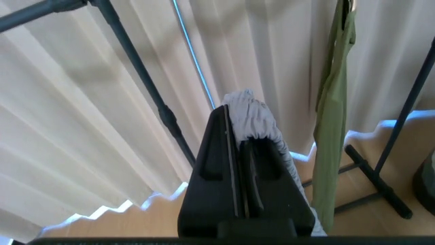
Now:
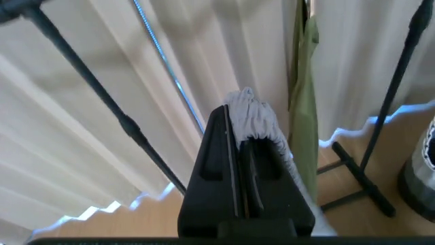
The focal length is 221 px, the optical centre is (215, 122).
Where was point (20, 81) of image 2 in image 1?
[54, 73]
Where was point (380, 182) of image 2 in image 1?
[395, 184]
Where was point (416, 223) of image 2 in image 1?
[434, 226]
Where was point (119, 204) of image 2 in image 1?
[131, 203]
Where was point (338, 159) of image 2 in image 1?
[351, 162]
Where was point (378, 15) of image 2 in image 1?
[403, 18]
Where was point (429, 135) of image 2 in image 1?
out of view
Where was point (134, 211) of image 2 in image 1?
[146, 211]
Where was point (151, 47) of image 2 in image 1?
[184, 43]
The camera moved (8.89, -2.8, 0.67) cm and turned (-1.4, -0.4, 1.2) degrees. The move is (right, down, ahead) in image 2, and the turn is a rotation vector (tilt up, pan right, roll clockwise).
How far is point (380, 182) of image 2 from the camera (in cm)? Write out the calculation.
Match in image 1: (395, 184)
Lens distortion: small
Corrected for the turn = (395, 184) rotated by (1.4, 0.4, -1.2) degrees = (398, 175)
Parallax in x = 398 - 380 = 18 px
Pixels from centre = 398 - 215 = 183 px
Depth = (focal length * move right - pixels from centre * move ahead) / parallax = (221 * 8.89 - 183 * 0.67) / 18 = (1964.69 - 122.61) / 18 = 1842.08 / 18 = 102.3 cm
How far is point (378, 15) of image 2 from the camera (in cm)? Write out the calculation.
Match in image 1: (403, 18)
Lens distortion: small
Corrected for the turn = (403, 18) rotated by (1.4, 0.4, -1.2) degrees = (406, 7)
Parallax in x = 406 - 378 = 28 px
Pixels from centre = 406 - 215 = 191 px
Depth = (focal length * move right - pixels from centre * move ahead) / parallax = (221 * 8.89 - 191 * 0.67) / 28 = (1964.69 - 127.97) / 28 = 1836.72 / 28 = 65.6 cm
